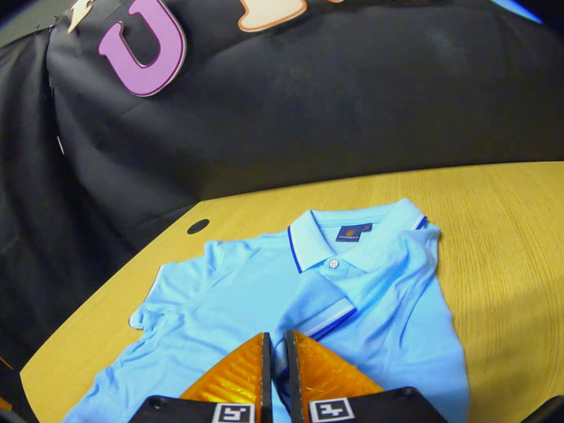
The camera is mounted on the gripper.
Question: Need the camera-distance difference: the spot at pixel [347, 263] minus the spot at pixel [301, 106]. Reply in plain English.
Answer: Just about -12.9 cm.

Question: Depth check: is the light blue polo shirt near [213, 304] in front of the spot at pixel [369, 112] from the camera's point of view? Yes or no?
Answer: Yes.

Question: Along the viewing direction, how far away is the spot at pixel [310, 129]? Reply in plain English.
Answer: 39.0 cm, roughly.

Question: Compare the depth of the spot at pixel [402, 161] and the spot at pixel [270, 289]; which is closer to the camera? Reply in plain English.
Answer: The nearer one is the spot at pixel [270, 289].

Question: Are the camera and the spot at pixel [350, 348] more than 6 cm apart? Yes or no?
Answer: Yes.

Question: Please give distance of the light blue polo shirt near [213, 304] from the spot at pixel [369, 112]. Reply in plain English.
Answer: Looks like 37.0 cm.

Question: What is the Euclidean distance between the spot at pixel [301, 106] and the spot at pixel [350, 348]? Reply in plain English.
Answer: 37.6 cm or so.

